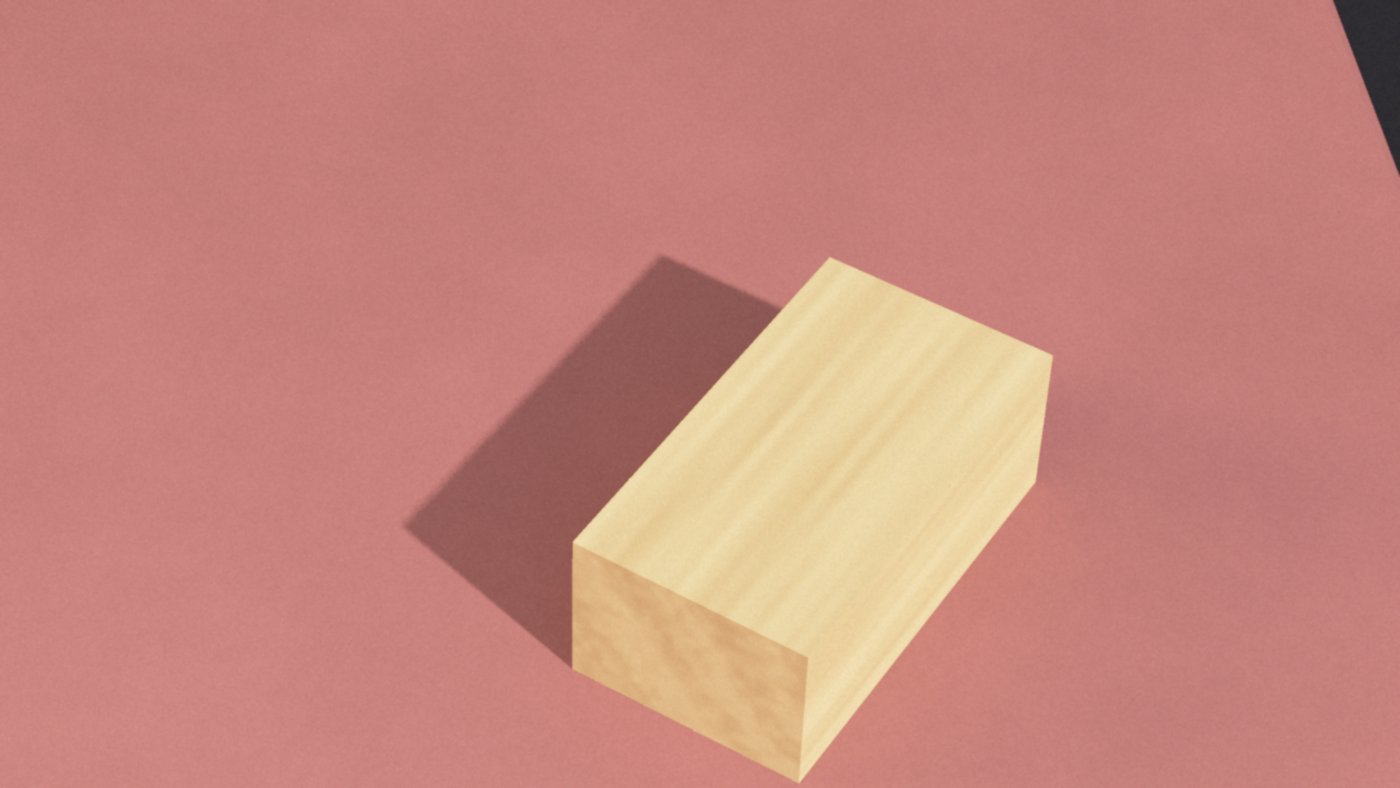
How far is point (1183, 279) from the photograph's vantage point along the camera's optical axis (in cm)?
52.9

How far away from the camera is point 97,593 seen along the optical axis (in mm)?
479

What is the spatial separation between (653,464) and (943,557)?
0.139 ft

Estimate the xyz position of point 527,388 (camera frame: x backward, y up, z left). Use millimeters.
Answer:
(-509, 1, 25)

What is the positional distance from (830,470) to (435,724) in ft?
0.204

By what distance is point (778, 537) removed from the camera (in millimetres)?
455

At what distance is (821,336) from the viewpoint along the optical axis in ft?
1.581

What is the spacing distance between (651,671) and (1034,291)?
0.330 feet

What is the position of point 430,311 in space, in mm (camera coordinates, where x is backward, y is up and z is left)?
(-520, 12, 40)

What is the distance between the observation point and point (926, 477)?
464 mm

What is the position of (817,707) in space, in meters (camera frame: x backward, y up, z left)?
(-0.452, -0.040, -0.015)

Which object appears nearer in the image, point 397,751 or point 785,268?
point 397,751

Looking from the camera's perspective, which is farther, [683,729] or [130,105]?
[130,105]

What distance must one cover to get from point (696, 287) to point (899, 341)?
0.052 meters

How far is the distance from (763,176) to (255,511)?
10.2cm

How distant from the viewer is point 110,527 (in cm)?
48.7

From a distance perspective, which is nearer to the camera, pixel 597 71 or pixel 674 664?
pixel 674 664

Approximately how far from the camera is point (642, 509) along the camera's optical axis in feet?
1.503

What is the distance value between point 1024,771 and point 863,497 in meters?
0.042

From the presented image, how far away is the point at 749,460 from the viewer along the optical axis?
18.30 inches

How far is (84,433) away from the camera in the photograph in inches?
19.69
